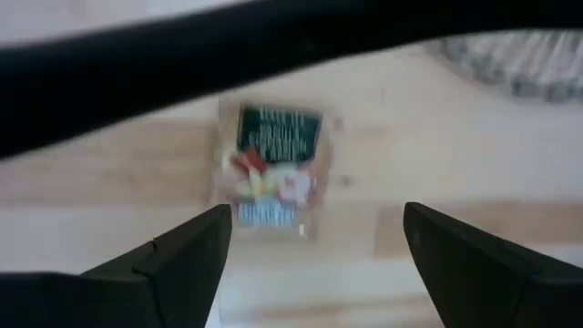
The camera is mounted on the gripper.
i need the depth for the surface at (402,65)
a) 24.9 cm
b) 16.0 cm
b
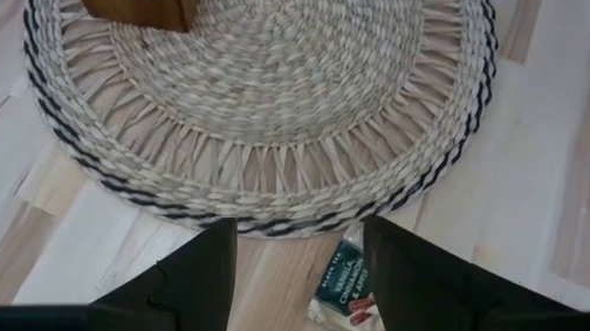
i need the depth for the surface at (414,19)
a) 45.8 cm
b) 31.3 cm
b
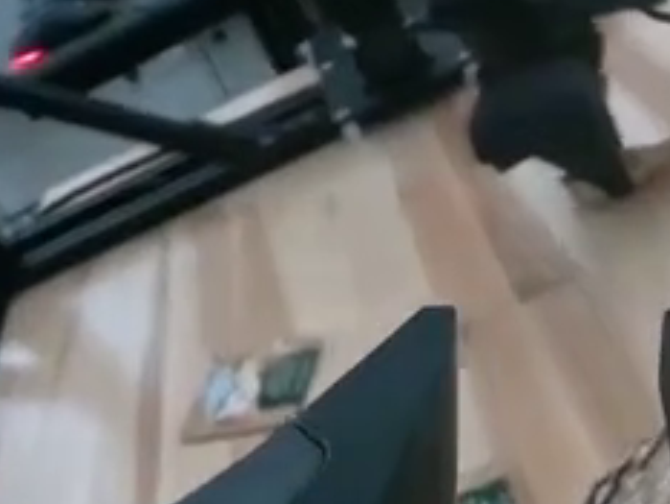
i need the depth for the surface at (156,177)
a) 51.0 cm
b) 32.1 cm
c) 80.9 cm
c
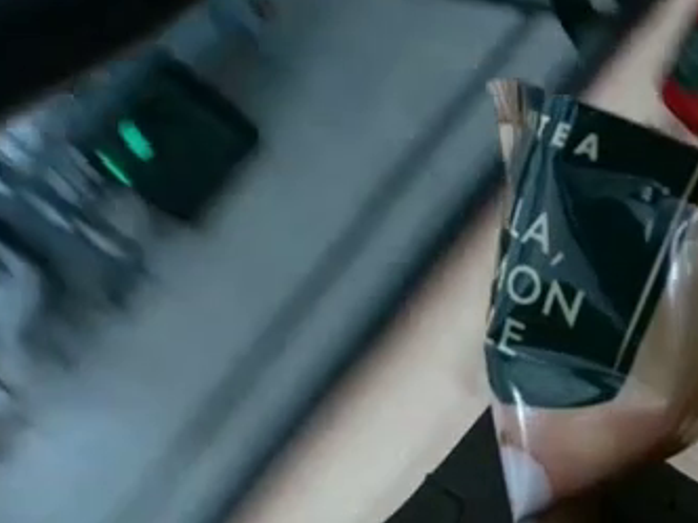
i need the depth for the surface at (324,24)
a) 331.3 cm
b) 154.2 cm
c) 712.0 cm
d) 71.8 cm
a
